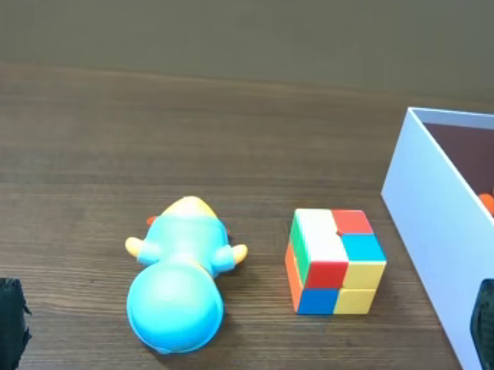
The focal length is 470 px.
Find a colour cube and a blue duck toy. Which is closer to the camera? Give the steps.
Colour cube: pixel (334, 258), depth ≈ 28.1 cm
Blue duck toy: pixel (174, 308), depth ≈ 24.7 cm
Compare the depths: 24.7 < 28.1
Answer: blue duck toy
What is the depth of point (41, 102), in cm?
51.2
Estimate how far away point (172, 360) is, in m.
0.265
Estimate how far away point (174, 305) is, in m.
0.247
